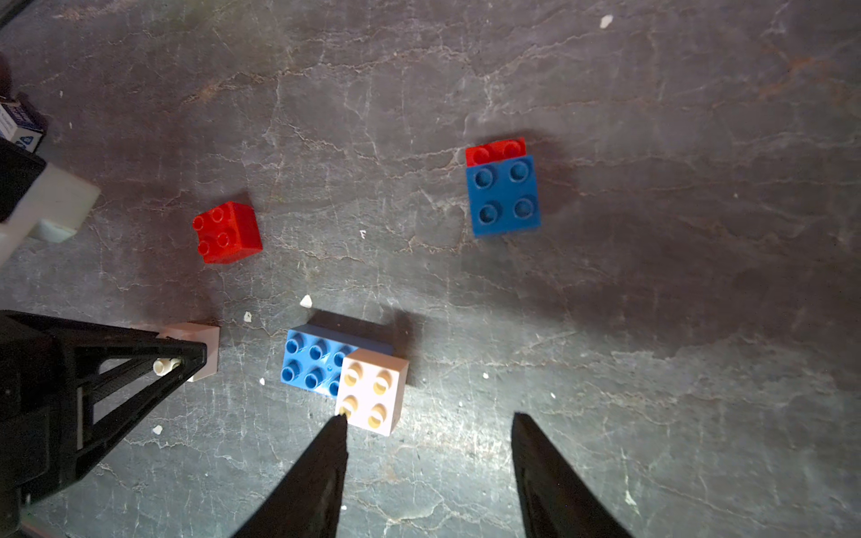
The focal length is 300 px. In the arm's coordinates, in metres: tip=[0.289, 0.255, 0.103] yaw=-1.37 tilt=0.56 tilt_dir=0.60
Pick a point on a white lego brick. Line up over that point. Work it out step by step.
White lego brick: at (369, 400)
Where the gripper would land: (462, 361)
Gap right in the image ≈ -0.043 m
Gap up in the image ≈ -0.013 m
Image right, in the arm's axes = (cos(yaw), sin(yaw)) = (cos(-1.37), sin(-1.37)) = (0.199, -0.980)
Image up, in the arm's axes = (-sin(yaw), cos(yaw)) = (0.980, 0.199)
Move = gap right × image right + gap up × image up = -0.043 × (0.199, -0.980) + (-0.013) × (0.980, 0.199) = (-0.021, 0.040) m
Goal = tip + move = (0.289, 0.255) + (-0.021, 0.040) = (0.268, 0.295) m
Length of the move = √((-0.021)² + 0.040²) = 0.045 m
Lined up before the move (within 0.02 m)? 0.045 ≥ 0.02, so no
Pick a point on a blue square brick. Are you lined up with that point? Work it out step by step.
Blue square brick: at (500, 184)
Where the gripper would land: (462, 361)
Gap right in the image ≈ 0.022 m
Gap up in the image ≈ 0.088 m
Image right, in the arm's axes = (cos(yaw), sin(yaw)) = (cos(-1.37), sin(-1.37)) = (0.199, -0.980)
Image up, in the arm's axes = (-sin(yaw), cos(yaw)) = (0.980, 0.199)
Move = gap right × image right + gap up × image up = 0.022 × (0.199, -0.980) + 0.088 × (0.980, 0.199) = (0.091, -0.004) m
Goal = tip + move = (0.289, 0.255) + (0.091, -0.004) = (0.380, 0.251) m
Length of the move = √(0.091² + (-0.004)²) = 0.091 m
Lined up (within 0.02 m)? 0.091 ≥ 0.02, so no
